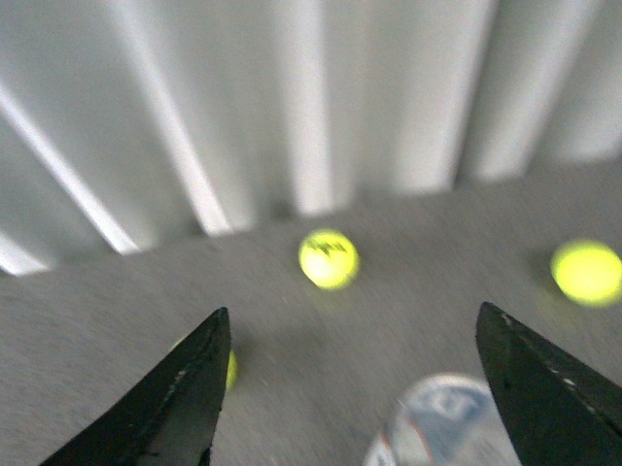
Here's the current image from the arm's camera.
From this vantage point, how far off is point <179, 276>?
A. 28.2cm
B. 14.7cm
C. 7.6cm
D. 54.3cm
D. 54.3cm

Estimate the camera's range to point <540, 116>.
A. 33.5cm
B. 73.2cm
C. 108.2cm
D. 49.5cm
D. 49.5cm

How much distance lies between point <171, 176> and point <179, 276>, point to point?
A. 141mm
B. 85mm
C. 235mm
A. 141mm

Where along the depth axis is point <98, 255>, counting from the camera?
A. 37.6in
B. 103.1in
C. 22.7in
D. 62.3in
C. 22.7in

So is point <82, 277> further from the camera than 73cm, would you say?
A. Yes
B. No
B. No

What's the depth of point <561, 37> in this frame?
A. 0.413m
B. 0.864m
A. 0.413m

